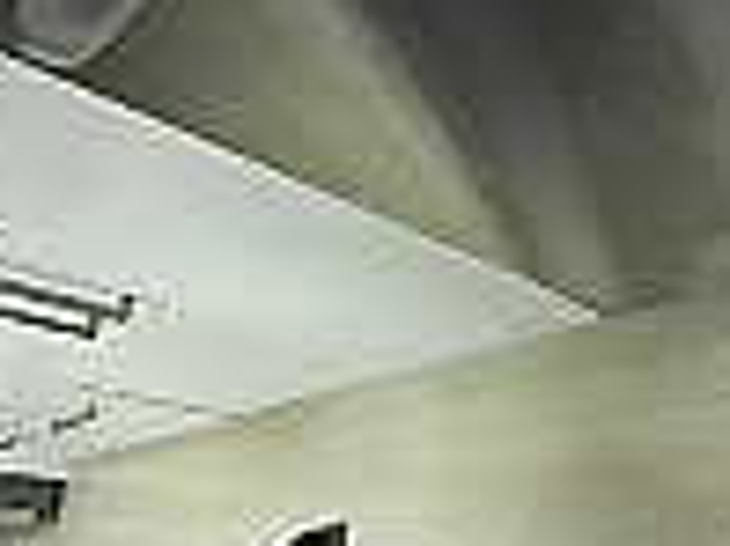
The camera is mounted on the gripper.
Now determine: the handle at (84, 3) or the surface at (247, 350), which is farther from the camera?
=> the surface at (247, 350)
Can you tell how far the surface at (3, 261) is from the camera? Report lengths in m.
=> 0.812 metres
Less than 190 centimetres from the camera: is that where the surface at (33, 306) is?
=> yes
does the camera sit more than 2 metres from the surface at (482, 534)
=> no
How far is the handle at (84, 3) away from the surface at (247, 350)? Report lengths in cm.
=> 77.2 centimetres
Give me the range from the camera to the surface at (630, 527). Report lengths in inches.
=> 31.5 inches
